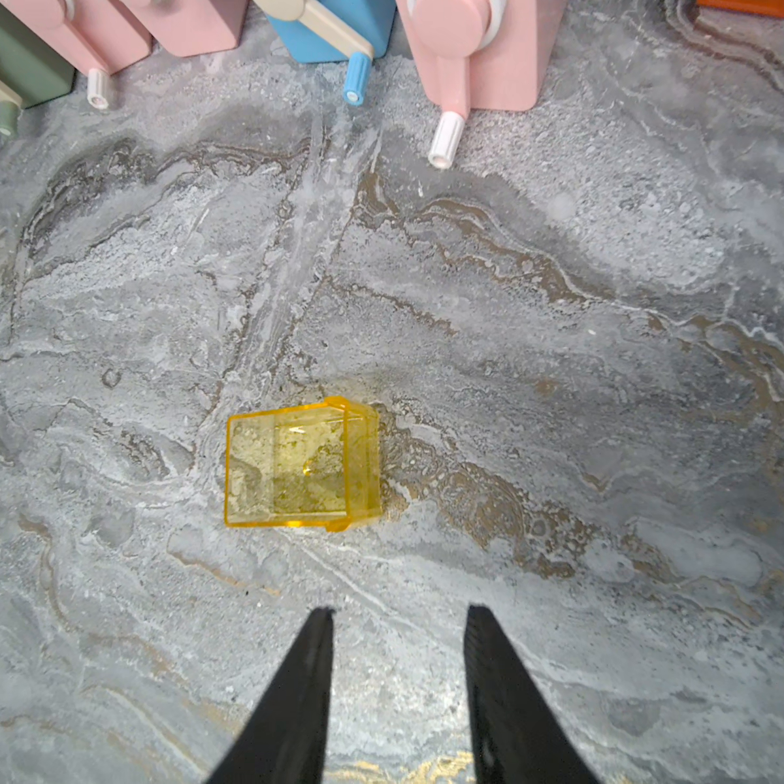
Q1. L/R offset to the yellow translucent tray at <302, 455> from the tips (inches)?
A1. Left: 1.9 in

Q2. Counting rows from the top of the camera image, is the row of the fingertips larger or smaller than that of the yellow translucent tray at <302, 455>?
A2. Larger

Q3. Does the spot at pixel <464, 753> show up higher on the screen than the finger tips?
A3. No

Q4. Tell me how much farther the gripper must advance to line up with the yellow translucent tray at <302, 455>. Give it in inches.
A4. About 4.3 in

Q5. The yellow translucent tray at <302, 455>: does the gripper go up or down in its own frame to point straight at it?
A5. Down

